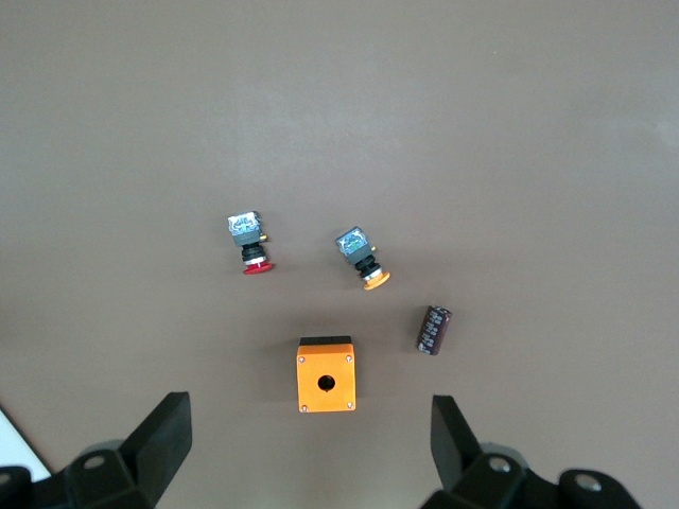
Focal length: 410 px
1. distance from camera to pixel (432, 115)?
52 cm.
